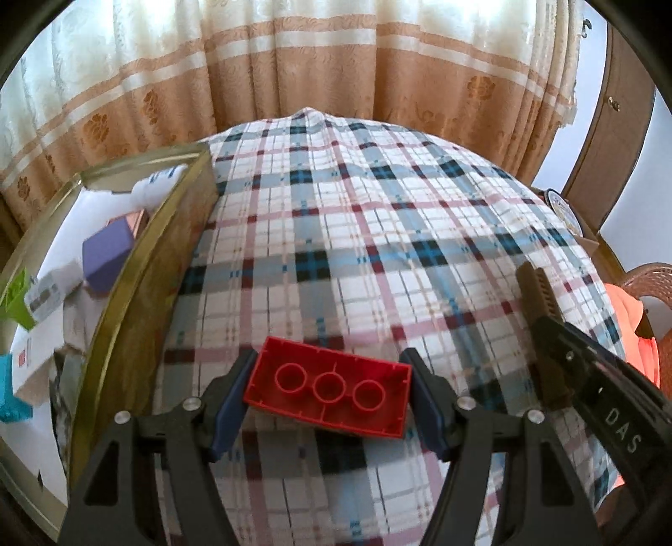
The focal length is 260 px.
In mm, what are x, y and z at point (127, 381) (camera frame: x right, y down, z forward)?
(-94, 44, 87)

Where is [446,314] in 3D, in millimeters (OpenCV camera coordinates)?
(70, 16, 142)

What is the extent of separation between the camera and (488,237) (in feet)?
0.589

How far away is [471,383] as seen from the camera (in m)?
0.116

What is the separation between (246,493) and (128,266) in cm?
11.9

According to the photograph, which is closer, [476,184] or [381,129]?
[476,184]

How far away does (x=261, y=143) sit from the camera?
25.6 centimetres

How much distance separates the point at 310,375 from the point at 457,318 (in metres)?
0.095

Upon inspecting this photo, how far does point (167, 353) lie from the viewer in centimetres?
12.5

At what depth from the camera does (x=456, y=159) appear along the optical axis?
0.239m

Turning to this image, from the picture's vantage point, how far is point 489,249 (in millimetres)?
172

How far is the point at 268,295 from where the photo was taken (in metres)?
0.149

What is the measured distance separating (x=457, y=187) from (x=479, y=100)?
0.551 meters

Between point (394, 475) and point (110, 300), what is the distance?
0.485ft

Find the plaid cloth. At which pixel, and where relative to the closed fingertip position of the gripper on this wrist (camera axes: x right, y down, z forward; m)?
(357, 235), offset (0.021, -0.071, 0.047)

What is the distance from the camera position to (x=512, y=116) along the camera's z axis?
415 millimetres

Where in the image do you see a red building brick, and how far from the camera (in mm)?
[330, 389], 97 mm

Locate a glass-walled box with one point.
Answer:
[168,235]

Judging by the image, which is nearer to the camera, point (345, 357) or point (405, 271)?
point (345, 357)

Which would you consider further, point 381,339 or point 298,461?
point 381,339
